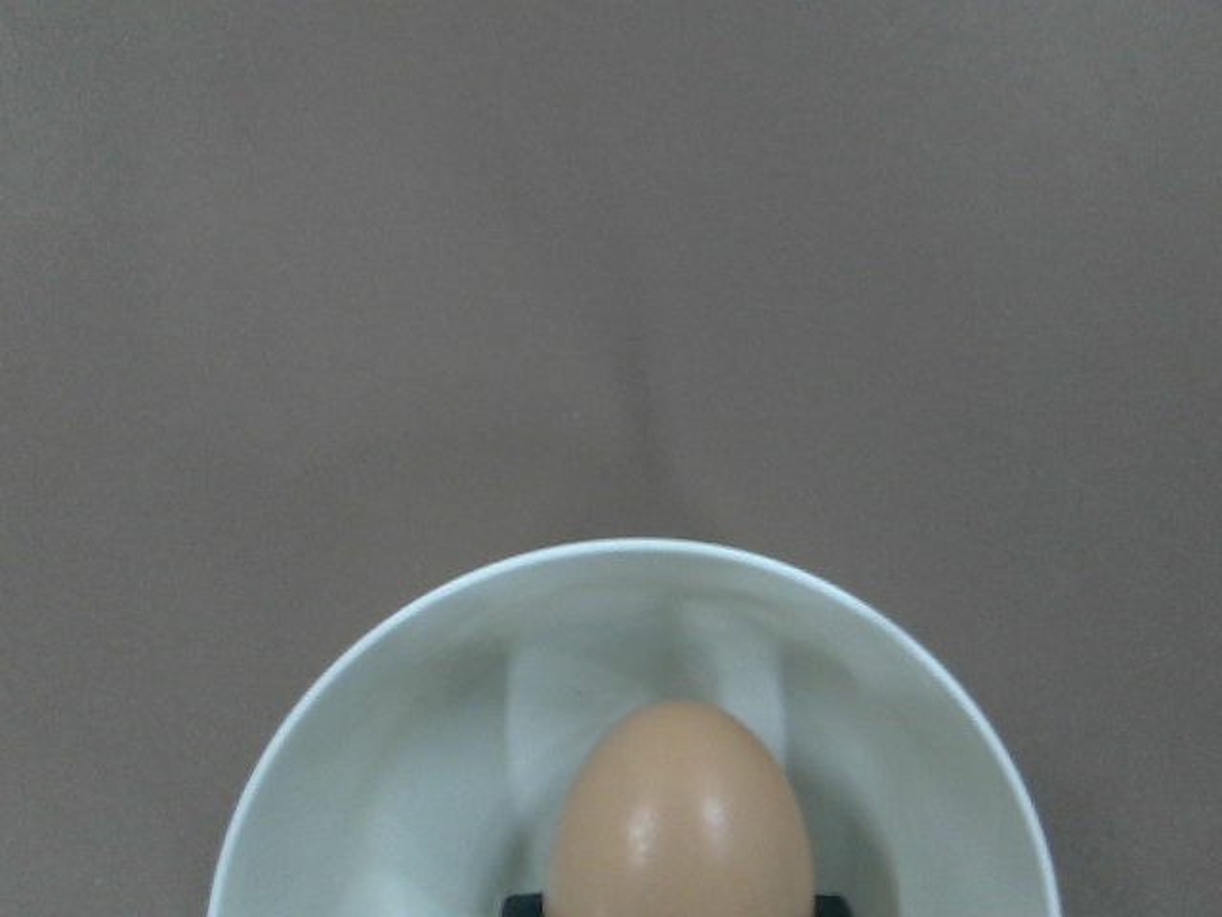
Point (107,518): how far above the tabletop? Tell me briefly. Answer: Relative to the tabletop, the height of point (107,518) is 0 cm.
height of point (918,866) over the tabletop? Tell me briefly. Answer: Measured up from the tabletop, point (918,866) is at 2 cm.
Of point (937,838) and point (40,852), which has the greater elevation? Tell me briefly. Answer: The one that's higher is point (937,838).
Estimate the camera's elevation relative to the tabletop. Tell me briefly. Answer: The camera is 17 cm above the tabletop.
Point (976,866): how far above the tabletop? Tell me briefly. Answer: Measured up from the tabletop, point (976,866) is at 3 cm.
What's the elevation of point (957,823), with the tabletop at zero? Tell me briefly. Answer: Point (957,823) is 3 cm above the tabletop.
